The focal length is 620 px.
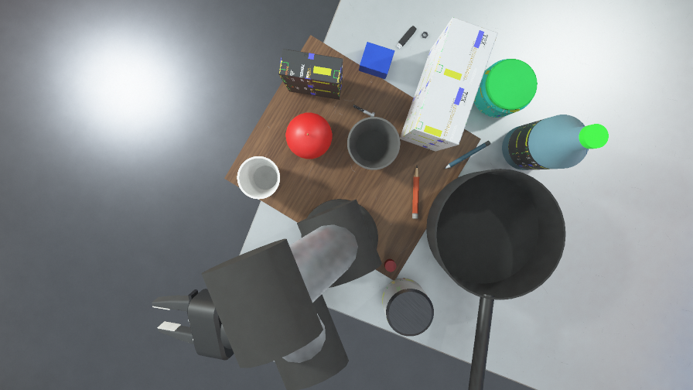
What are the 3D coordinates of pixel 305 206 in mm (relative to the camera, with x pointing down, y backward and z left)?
(20, -1057, 69)

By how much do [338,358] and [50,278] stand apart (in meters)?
1.154

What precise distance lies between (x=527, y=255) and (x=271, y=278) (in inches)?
22.86

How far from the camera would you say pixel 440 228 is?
1055 millimetres

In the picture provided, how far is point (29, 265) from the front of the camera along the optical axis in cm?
168.8

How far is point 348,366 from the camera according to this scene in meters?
1.701

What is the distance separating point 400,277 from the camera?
41.85 inches

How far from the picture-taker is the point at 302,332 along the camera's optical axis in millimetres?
630

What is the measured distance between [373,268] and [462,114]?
256 mm

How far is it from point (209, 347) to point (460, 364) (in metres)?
0.974

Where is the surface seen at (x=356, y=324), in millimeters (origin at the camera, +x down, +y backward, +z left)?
(354, -1698, -26)

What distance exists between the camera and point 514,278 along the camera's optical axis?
1038mm

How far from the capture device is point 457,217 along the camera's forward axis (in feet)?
3.460

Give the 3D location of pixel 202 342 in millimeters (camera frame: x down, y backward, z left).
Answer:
(217, -915, 212)

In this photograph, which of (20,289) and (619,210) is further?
(20,289)

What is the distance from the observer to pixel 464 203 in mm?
1054

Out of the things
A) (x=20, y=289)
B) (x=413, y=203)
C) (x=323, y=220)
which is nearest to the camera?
(x=323, y=220)

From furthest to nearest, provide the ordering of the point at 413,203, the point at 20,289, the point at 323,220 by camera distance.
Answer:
the point at 20,289
the point at 413,203
the point at 323,220

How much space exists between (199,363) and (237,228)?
1.258 ft

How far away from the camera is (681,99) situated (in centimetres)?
105.7

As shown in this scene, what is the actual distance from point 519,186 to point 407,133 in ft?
0.822

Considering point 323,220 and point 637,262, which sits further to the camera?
point 637,262
